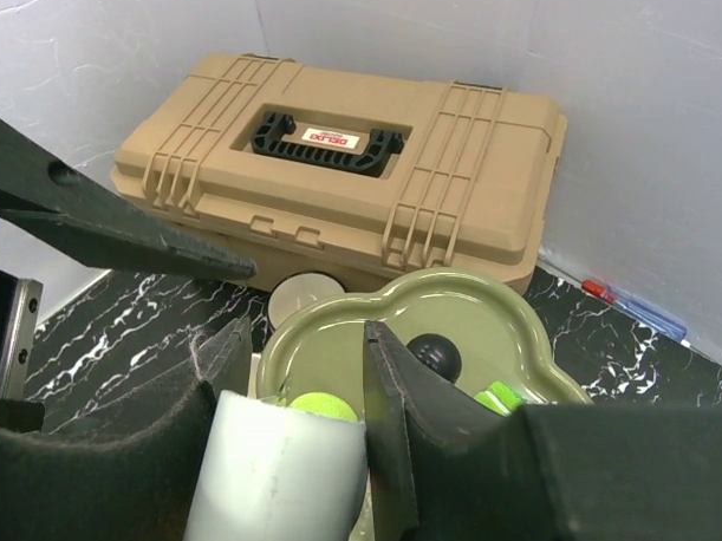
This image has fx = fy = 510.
Euclidean the surface at 39,484–the surface at 453,367	21.3 centimetres
range to the surface at 117,162	52.6 centimetres
depth difference (the surface at 453,367 farther than the surface at 39,484)	19.9 centimetres
the surface at 117,162 distance from the surface at 714,286	63.6 centimetres
estimated depth of the surface at 645,523	3.0 centimetres
the surface at 714,286 depth estimate	54.6 centimetres
